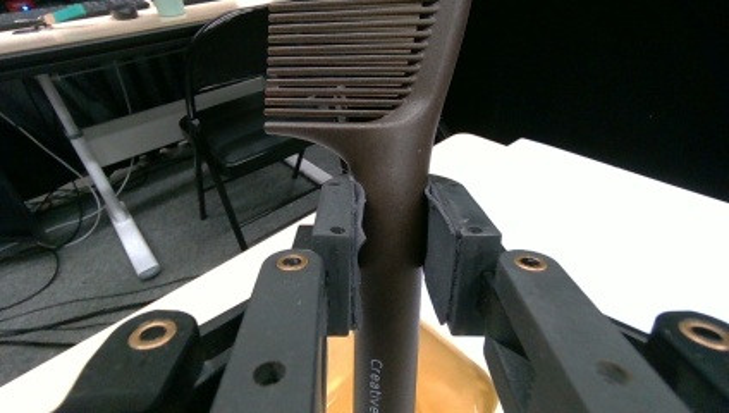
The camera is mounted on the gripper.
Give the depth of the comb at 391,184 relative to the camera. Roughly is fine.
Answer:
In camera coordinates, the comb at 391,184 has a depth of 9 cm.
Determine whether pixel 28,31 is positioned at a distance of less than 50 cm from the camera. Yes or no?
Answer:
no
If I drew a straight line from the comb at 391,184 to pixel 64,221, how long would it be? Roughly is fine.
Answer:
A straight line from the comb at 391,184 to pixel 64,221 would be 177 cm long.
